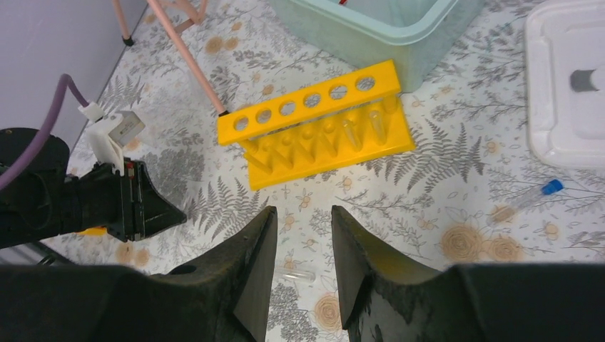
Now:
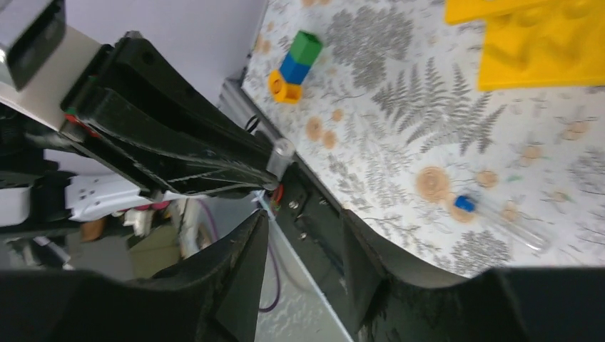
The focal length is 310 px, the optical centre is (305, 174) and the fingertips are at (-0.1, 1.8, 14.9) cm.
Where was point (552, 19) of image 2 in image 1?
[278, 146]
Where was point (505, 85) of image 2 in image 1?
[265, 183]
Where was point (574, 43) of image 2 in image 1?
[290, 155]
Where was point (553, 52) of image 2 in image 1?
[283, 160]
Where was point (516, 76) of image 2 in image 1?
[269, 176]
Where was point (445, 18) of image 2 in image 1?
[221, 147]
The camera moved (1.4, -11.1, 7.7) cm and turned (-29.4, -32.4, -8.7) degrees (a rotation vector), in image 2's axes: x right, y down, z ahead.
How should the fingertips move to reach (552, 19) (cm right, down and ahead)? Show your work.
Match in image 1: (278, 146)
Lens distortion: small
With the camera's turn undone = (278, 146) rotated by (29.4, 32.4, 8.7) degrees = (510, -52)
Parallax in y = -52 − 19 = -71 px
Pixels from centre = -52 − 174 = -226 px
Depth = (focal length × move down − pixels from centre × move ahead) / parallax = (310 × (-11.1) − (-226) × 7.7) / (-71) = (-3441 − (-1740.2)) / (-71) = -1700.8 / (-71) = 24.0 cm
Right of the camera ≈ 19.4 cm
Down from the camera ≈ -12.3 cm
Offset = (right, down, depth) − fingertips = (19.4, -12.3, 24.0) − (-0.1, 1.8, 14.9) = (19.5, -14.1, 9.1) cm
Between the fingers? no
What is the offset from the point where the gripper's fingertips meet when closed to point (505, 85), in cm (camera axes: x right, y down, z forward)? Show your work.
Match in image 1: (265, 183)
Lens distortion: small
With the camera's turn undone = (265, 183) rotated by (29.4, 32.4, 8.7) degrees = (475, 6)
Parallax in y = 6 − 85 = -79 px
Pixels from centre = 6 − 174 = -168 px
Depth = (focal length × move down − pixels from centre × move ahead) / parallax = (310 × (-11.1) − (-168) × 7.7) / (-79) = (-3441 − (-1293.6)) / (-79) = -2147.4 / (-79) = 27.2 cm
Right of the camera ≈ 17.8 cm
Down from the camera ≈ -7.9 cm
Offset = (right, down, depth) − fingertips = (17.8, -7.9, 27.2) − (-0.1, 1.8, 14.9) = (17.9, -9.7, 12.3) cm
Between the fingers? no
